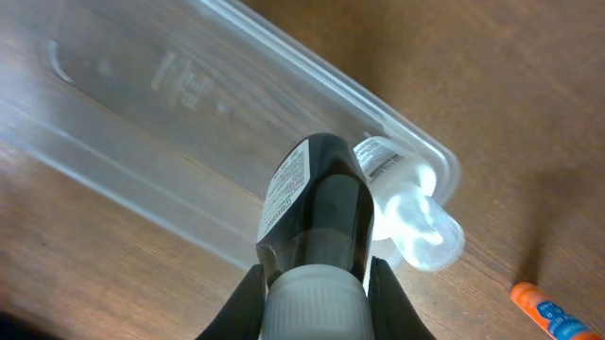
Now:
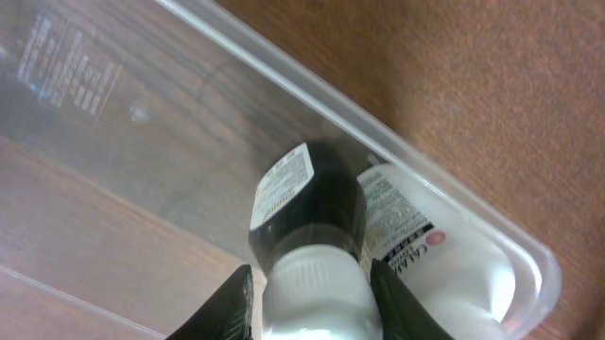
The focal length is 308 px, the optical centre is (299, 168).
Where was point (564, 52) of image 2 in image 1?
[478, 65]
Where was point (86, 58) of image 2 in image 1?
[191, 74]
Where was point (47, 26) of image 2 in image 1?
[172, 58]
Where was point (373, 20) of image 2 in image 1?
[362, 49]
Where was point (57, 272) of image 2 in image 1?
[156, 218]
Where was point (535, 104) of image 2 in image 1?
[465, 97]
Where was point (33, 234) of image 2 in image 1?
[144, 190]
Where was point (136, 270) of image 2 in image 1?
[209, 216]
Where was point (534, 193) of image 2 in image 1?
[473, 155]
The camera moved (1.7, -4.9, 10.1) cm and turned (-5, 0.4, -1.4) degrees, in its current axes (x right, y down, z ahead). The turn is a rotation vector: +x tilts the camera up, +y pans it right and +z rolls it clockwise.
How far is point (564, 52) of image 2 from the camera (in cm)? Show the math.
Same point in image 1: (478, 65)
Lens distortion: small
Corrected for the turn = (478, 65) rotated by (5, -0.4, 1.4) degrees = (484, 39)
Disparity in x = 484 - 564 = -80 px
Pixels from centre = 484 - 299 = 185 px
Depth = (focal length * move right - pixels from centre * move ahead) / disparity = (308 * 1.7 - 185 * 10.1) / (-80) = (523.6 - 1868.5) / (-80) = -1344.9 / (-80) = 16.8 cm
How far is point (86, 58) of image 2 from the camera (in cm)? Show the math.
Same point in image 1: (191, 74)
Lens distortion: small
Corrected for the turn = (191, 74) rotated by (5, -0.4, 1.4) degrees = (188, 41)
Disparity in x = 188 - 86 = 102 px
Pixels from centre = 188 - 299 = -111 px
Depth = (focal length * move right - pixels from centre * move ahead) / disparity = (308 * 1.7 - (-111) * 10.1) / 102 = (523.6 - (-1121.1)) / 102 = 1644.7 / 102 = 16.1 cm
